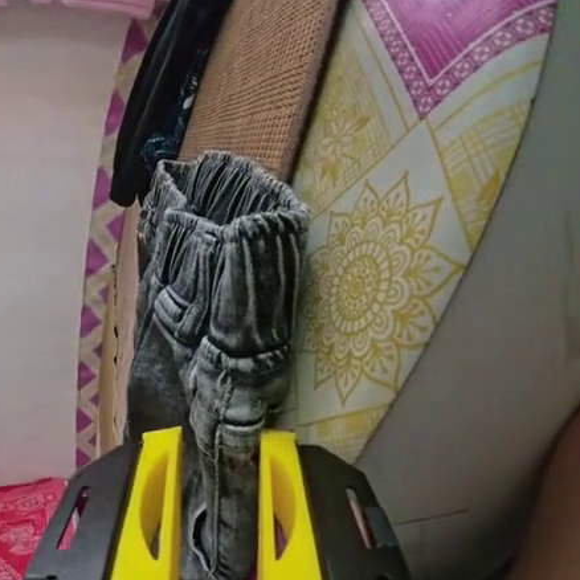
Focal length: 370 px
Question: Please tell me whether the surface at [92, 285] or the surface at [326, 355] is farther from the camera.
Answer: surface at [92, 285]

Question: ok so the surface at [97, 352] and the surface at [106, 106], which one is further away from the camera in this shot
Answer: surface at [97, 352]

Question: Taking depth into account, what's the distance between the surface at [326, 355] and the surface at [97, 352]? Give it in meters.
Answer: 3.29

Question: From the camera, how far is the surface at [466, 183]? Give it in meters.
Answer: 0.18

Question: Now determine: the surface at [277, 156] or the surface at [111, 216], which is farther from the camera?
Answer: surface at [111, 216]

